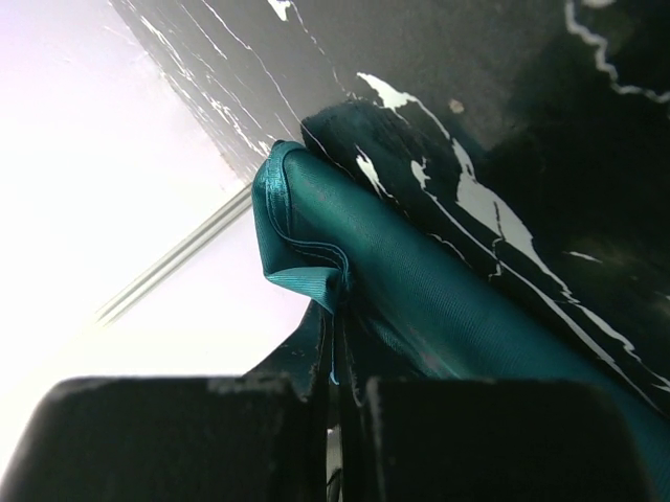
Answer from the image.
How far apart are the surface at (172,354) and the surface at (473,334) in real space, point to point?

They're about 827 millimetres apart.

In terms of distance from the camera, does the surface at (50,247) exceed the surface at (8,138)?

Yep.

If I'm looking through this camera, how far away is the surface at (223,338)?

Its depth is about 814 millimetres.

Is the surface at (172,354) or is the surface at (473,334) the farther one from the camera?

the surface at (172,354)

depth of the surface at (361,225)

It's roughly 120 millimetres from the lens.

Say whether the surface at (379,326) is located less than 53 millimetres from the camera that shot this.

Nope.

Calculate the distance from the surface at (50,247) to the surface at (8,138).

About 210 millimetres apart.

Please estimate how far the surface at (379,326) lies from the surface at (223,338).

I'd say 743 millimetres.

